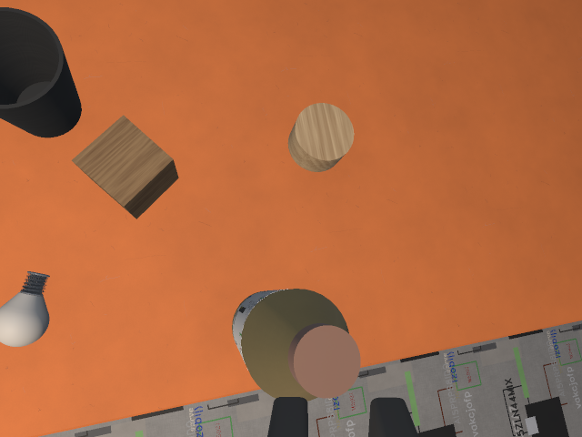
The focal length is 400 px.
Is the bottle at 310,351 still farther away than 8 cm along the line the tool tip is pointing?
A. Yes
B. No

B. No

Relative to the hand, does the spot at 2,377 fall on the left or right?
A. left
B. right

A. left

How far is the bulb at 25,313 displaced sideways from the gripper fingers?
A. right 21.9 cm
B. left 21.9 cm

B. left 21.9 cm

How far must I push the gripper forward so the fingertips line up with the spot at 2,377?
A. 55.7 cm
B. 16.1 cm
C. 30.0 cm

B. 16.1 cm

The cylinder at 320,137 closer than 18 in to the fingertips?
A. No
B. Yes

B. Yes

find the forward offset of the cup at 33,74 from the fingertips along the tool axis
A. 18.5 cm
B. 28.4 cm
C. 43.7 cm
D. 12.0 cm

B. 28.4 cm

